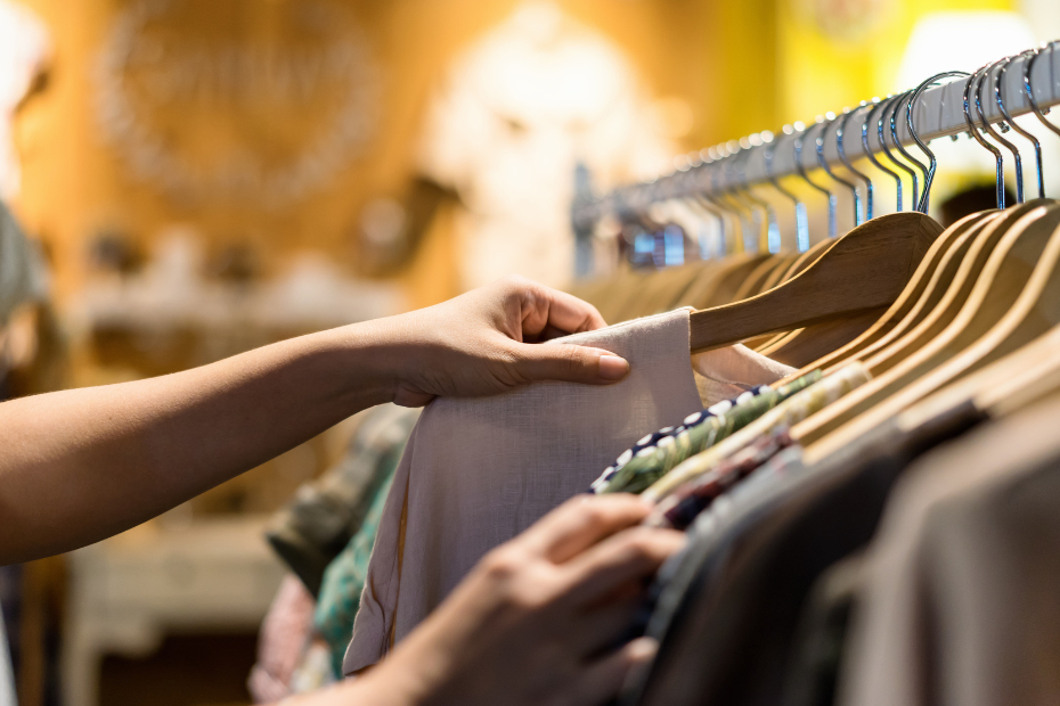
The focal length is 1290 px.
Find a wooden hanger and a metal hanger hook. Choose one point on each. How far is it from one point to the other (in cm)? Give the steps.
Wooden hanger: at (828, 282), depth ≈ 68.5 cm
Metal hanger hook: at (996, 133), depth ≈ 69.6 cm
Gap in the image plane ≈ 12.4 cm
Depth gap = 69.6 - 68.5 = 1.1 cm
Total distance = sqrt(gap in the image plane^2 + depth gap^2) = sqrt(12.4^2 + 1.1^2) = 12.4 cm
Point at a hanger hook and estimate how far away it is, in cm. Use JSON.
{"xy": [921, 142], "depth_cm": 72.5}
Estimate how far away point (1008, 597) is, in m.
0.485
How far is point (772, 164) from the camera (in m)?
0.874
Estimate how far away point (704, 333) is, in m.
0.679
